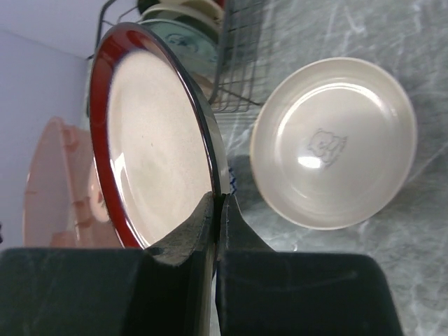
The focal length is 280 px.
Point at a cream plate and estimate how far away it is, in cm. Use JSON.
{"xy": [333, 143], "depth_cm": 32.9}
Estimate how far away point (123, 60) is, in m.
0.210
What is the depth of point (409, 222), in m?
0.282
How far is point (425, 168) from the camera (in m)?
0.278
